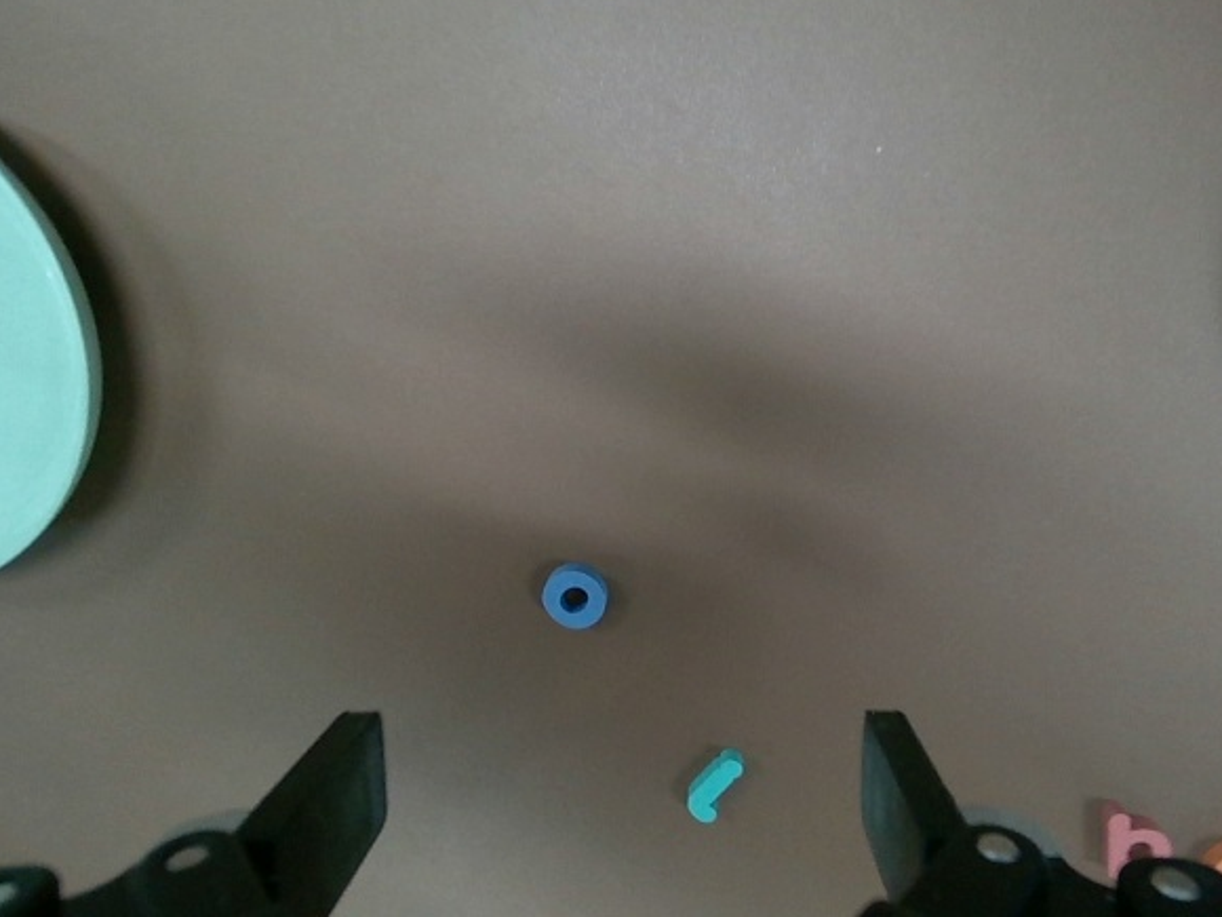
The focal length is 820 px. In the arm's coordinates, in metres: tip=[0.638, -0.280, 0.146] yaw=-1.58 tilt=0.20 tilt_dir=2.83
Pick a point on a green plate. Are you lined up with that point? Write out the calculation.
Green plate: pixel (49, 384)
Going straight down, the gripper lands at: (673, 470)
Gap right in the image ≈ -0.238 m
Gap up in the image ≈ 0.037 m
Image right, in the arm's axes = (cos(yaw), sin(yaw)) = (cos(-1.58), sin(-1.58)) = (-0.009, -1.000)
Image up, in the arm's axes = (-sin(yaw), cos(yaw)) = (1.000, -0.009)
Move = gap right * image right + gap up * image up = -0.238 * (-0.009, -1.000) + 0.037 * (1.000, -0.009) = (0.039, 0.238) m
Target = tip + move = (0.638, -0.280) + (0.039, 0.238) = (0.677, -0.042) m
Length of the move = sqrt(0.039^2 + 0.238^2) = 0.241 m
Lined up (within 0.02 m)? 0.241 >= 0.02, so no
